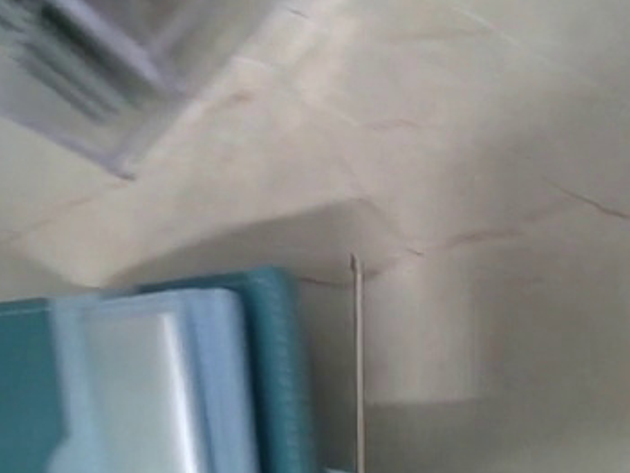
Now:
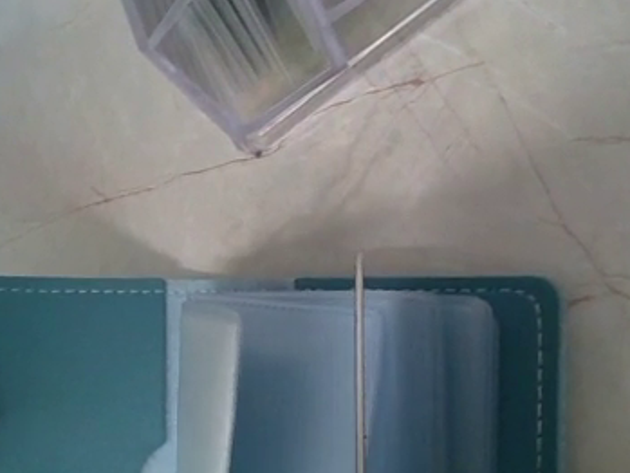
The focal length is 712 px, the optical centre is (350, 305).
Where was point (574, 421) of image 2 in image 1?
[397, 365]
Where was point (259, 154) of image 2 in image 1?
[128, 178]
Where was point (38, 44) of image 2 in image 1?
out of view
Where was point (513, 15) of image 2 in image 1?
[303, 31]
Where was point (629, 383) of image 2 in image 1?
[432, 326]
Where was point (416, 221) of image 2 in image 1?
[256, 216]
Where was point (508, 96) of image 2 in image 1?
[309, 100]
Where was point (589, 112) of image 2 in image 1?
[370, 104]
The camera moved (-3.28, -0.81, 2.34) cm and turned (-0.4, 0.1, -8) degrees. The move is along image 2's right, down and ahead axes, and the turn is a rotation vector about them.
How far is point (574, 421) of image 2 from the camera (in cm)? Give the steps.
Match in image 1: (397, 365)
Lens distortion: small
With the camera's turn undone = (397, 365) rotated by (0.4, -0.1, 8) degrees = (387, 366)
Disparity in x = 387 - 574 = -187 px
Pixels from centre = 387 - 350 = 37 px
Depth = (focal length * move right - pixels from centre * move ahead) / disparity = (712 * (-3.28) - 37 * 2.34) / (-187) = (-2335.36 - 86.58) / (-187) = -2421.94 / (-187) = 13.0 cm
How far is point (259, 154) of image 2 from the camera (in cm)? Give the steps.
Match in image 1: (128, 178)
Lens distortion: small
With the camera's turn undone = (128, 178) rotated by (0.4, -0.1, 8) degrees = (147, 143)
Disparity in x = 147 - 259 = -112 px
Pixels from centre = 147 - 350 = -203 px
Depth = (focal length * move right - pixels from centre * move ahead) / disparity = (712 * (-3.28) - (-203) * 2.34) / (-112) = (-2335.36 - (-475.02)) / (-112) = -1860.34 / (-112) = 16.6 cm
